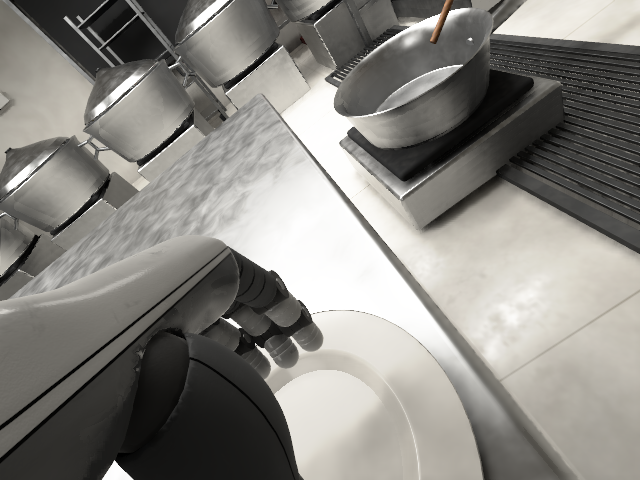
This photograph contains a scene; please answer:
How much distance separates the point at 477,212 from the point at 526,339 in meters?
0.565

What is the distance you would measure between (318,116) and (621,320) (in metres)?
2.510

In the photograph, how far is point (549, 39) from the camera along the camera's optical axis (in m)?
1.797

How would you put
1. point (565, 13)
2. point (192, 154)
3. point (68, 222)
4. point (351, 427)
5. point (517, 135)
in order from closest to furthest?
point (351, 427)
point (192, 154)
point (517, 135)
point (565, 13)
point (68, 222)

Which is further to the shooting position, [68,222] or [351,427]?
[68,222]

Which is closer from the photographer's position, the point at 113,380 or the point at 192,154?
the point at 113,380

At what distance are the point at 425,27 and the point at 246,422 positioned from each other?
192.3cm

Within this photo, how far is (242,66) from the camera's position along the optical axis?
10.065ft

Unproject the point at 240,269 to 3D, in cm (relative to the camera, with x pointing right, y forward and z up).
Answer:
(-4.2, 18.1, -1.6)

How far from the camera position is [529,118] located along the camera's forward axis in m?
1.349

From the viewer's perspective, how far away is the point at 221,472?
0.298ft

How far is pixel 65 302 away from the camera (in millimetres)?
81

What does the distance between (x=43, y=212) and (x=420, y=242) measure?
3466 millimetres

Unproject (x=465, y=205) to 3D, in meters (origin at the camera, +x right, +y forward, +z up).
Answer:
(0.627, 1.465, 0.149)

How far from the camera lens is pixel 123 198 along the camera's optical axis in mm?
3689

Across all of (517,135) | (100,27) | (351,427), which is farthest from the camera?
(100,27)

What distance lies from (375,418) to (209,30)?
130.65 inches

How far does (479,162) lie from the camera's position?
1395mm

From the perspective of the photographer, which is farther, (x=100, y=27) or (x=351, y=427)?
(x=100, y=27)

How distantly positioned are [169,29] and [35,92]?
6.079 ft

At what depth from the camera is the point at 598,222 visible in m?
1.087

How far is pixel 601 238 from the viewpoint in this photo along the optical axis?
1.087 meters

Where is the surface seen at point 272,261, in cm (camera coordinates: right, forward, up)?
(-6.6, 47.1, -3.0)
